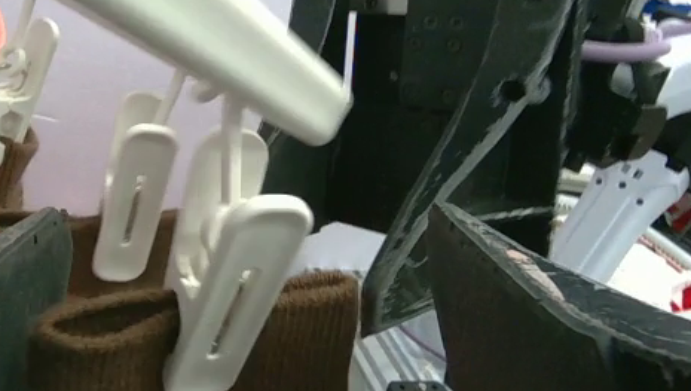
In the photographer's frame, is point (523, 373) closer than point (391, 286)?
Yes

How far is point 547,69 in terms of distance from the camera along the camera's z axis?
8.36 inches

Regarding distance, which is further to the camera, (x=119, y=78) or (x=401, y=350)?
(x=401, y=350)

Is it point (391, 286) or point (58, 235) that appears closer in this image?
point (58, 235)

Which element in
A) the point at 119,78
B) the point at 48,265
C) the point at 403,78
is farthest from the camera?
the point at 119,78

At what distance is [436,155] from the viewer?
0.644ft

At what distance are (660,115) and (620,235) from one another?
0.794 ft

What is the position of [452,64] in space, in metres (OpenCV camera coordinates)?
(0.037, -0.046, 0.231)

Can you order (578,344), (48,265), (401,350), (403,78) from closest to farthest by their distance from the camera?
1. (578,344)
2. (48,265)
3. (403,78)
4. (401,350)

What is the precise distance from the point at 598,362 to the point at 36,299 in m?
0.095

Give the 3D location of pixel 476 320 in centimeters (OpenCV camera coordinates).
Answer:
(2.2, 2.2, 12.0)

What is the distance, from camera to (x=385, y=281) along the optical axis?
0.576 feet

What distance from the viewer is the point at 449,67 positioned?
0.759ft

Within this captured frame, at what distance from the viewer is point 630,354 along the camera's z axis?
75 mm

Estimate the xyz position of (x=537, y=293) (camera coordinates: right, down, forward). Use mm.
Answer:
(27, 14, 97)

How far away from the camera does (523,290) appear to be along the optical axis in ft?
0.327

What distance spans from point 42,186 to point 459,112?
0.585 metres

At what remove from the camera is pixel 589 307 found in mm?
93

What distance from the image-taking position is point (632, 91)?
34.1 cm

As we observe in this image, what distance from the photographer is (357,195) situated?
260 mm

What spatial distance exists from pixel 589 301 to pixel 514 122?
134 mm

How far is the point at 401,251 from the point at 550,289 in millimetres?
82

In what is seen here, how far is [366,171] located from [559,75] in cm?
8.0
